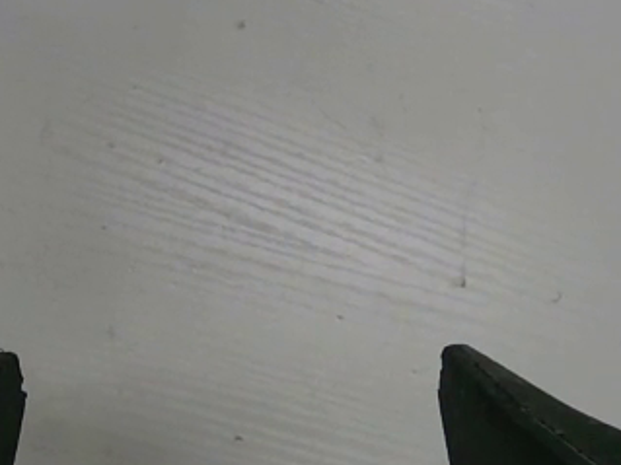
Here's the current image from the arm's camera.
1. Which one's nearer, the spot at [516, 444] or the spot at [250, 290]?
The spot at [516, 444].
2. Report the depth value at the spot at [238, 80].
27.9 cm.
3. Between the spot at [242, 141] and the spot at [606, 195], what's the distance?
14.2 cm.
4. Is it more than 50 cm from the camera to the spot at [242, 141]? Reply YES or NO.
NO.
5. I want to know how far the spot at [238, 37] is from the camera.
28.0 cm.
